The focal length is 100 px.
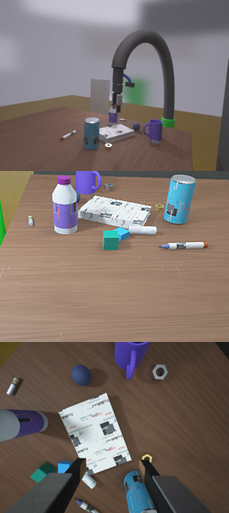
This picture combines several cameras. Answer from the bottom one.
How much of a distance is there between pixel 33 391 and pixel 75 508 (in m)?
0.348

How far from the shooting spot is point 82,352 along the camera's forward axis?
23.3 centimetres

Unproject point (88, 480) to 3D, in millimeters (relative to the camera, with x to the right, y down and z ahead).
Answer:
(-68, 142, 258)

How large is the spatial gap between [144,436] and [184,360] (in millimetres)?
213

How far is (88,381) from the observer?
220mm

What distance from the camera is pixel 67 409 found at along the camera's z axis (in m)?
0.228

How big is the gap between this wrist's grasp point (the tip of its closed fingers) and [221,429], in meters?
0.333

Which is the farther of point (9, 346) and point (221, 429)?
point (9, 346)

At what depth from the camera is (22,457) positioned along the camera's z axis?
265 mm

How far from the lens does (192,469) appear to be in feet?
0.924

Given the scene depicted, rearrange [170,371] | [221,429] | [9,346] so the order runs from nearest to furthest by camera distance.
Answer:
[170,371]
[221,429]
[9,346]

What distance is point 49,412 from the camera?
25.0 cm

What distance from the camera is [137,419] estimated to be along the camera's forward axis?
0.258m

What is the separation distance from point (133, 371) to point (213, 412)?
253 millimetres

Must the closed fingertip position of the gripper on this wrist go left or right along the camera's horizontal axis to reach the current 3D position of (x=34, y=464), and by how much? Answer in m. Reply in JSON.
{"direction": "left", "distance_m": 0.220}

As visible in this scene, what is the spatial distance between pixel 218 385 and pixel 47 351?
435mm

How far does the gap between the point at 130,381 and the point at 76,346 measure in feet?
0.497

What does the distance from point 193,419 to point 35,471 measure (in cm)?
42.8

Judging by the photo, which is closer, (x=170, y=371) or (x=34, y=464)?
(x=170, y=371)

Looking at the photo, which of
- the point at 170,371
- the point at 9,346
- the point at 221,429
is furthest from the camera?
the point at 9,346

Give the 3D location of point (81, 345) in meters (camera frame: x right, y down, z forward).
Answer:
(-0.079, -0.196, 0.230)

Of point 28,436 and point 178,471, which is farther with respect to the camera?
point 178,471

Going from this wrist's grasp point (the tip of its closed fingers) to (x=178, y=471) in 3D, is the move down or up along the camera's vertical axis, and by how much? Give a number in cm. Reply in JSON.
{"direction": "down", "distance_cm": 7.9}

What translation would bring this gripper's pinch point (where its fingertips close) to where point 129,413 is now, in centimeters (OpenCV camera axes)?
(4.1, -8.6, 13.1)

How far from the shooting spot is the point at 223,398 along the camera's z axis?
25.6 centimetres

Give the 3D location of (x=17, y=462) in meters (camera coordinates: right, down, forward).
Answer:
(-0.267, 0.096, 0.266)
